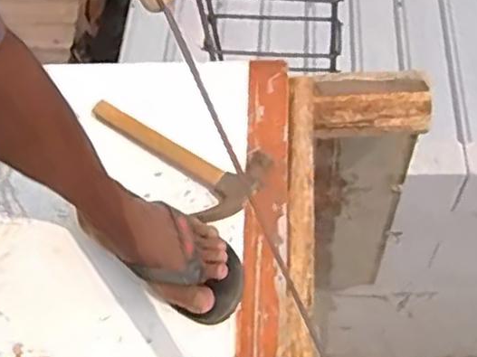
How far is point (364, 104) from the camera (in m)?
0.978
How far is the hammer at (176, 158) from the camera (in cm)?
90.4
